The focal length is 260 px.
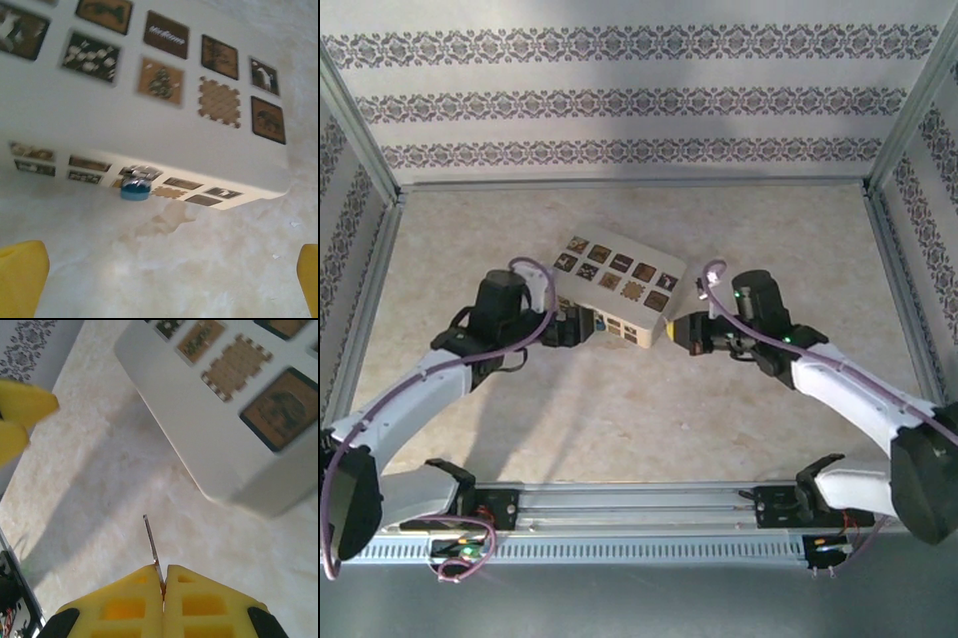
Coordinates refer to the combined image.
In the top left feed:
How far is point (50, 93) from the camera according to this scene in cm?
15.8

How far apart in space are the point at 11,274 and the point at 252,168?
17.0 centimetres

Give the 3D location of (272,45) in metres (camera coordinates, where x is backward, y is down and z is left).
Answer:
(-0.266, -0.119, -0.118)

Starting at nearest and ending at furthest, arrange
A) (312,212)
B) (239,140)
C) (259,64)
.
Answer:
(239,140) → (259,64) → (312,212)

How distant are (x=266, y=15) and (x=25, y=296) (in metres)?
0.525

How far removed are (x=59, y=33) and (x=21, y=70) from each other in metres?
0.039

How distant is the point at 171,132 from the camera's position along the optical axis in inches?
7.13

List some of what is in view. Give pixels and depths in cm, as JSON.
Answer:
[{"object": "padlock", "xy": [136, 185], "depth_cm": 21.3}, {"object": "box", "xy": [128, 112], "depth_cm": 17.4}]

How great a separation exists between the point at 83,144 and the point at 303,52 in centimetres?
46.4

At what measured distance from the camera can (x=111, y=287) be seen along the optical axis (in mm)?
211

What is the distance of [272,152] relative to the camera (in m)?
0.213

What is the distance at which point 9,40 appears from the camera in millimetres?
161

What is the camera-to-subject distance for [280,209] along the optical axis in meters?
0.306

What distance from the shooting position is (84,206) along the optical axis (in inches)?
8.89

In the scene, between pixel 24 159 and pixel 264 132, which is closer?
pixel 24 159

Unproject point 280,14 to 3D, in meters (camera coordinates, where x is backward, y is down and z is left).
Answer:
(-0.469, -0.267, -0.223)

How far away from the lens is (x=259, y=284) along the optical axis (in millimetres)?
261

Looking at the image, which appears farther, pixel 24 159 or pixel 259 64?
pixel 259 64
